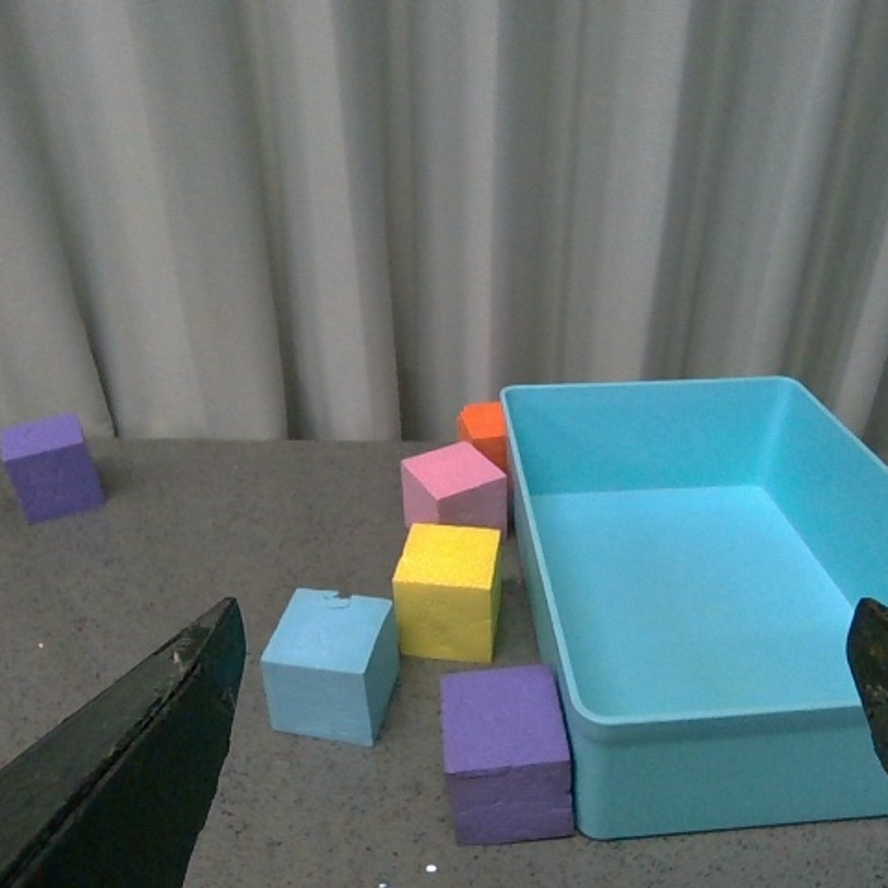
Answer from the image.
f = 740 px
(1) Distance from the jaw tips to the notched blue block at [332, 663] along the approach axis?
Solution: 21.0cm
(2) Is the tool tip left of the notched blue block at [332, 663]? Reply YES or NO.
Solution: NO
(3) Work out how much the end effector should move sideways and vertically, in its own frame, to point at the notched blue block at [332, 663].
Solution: 8.3cm to the left and 22.7cm down
